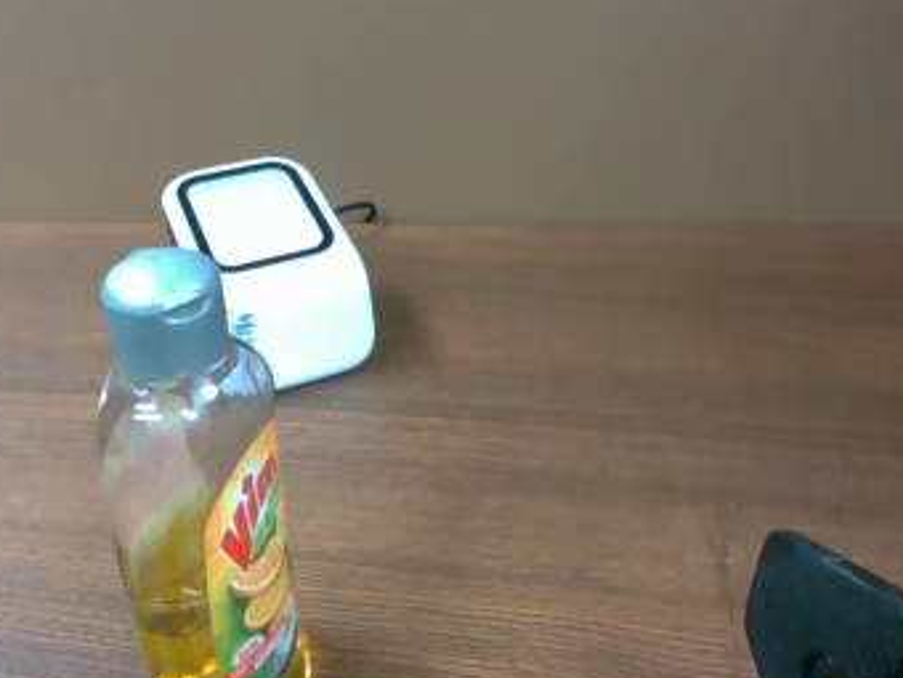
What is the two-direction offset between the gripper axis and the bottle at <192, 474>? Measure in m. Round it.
left: 0.04 m, down: 0.08 m
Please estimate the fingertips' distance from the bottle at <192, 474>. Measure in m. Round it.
0.14 m
